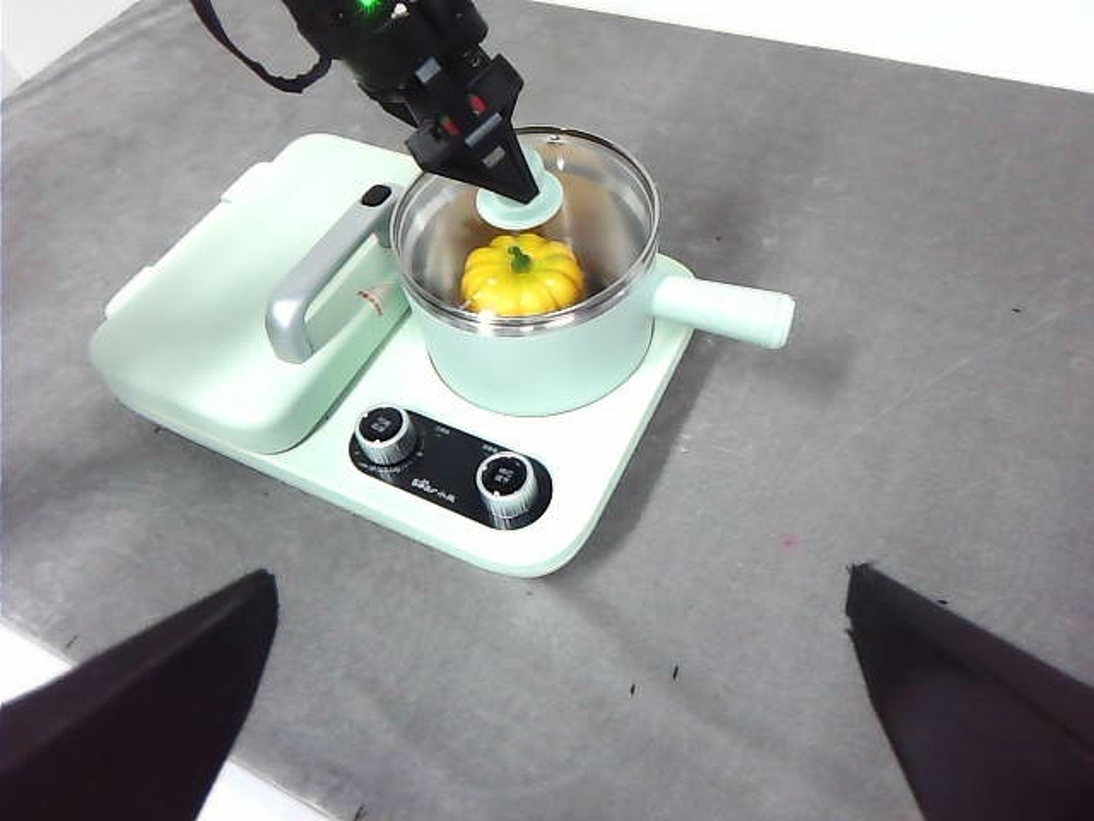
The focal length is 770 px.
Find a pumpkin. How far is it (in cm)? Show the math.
Pixel: (522, 277)
Endpoints: (462, 274), (583, 274)
Apparent span = 583 - 462 = 121 px
Actual span ≈ 7.8 cm
Depth = focal length * actual span / apparent span = 770 * 7.8 / 121 = 49.6 cm
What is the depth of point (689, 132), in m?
0.706
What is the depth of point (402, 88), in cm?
37.5
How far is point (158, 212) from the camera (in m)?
0.703
